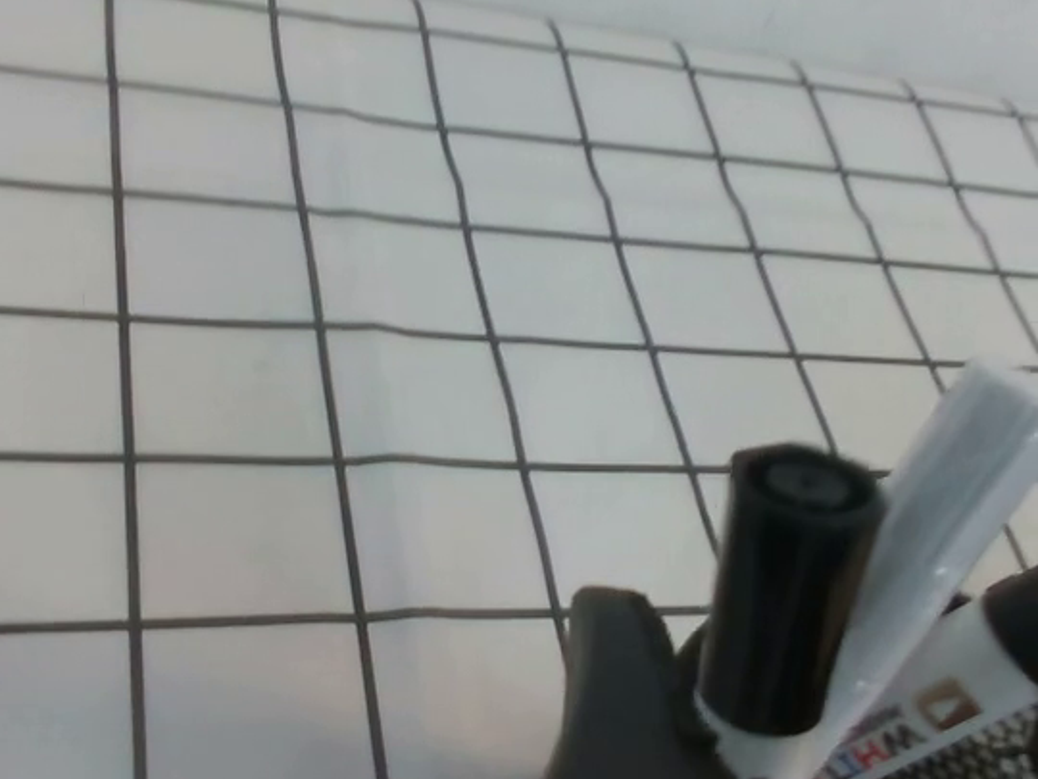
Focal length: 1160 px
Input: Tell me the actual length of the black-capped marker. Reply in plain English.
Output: Best guess, 0.038 m.
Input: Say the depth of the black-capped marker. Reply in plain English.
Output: Estimated at 0.122 m.
